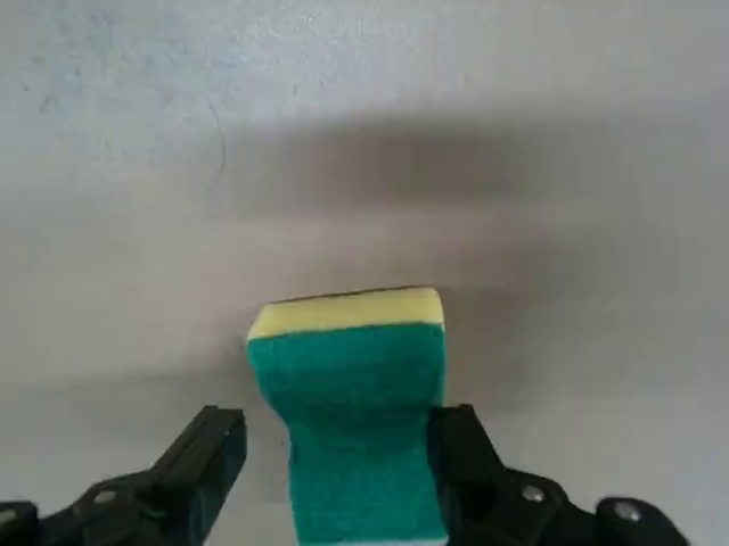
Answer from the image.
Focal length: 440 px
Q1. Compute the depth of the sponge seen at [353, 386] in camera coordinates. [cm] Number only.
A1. 15.1

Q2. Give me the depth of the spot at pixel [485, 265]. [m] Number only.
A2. 0.164

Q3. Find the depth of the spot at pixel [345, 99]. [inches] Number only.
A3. 5.8

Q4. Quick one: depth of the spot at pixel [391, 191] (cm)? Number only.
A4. 15.6

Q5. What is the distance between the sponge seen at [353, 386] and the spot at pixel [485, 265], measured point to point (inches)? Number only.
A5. 2.6

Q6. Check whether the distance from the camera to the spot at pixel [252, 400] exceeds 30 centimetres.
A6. No

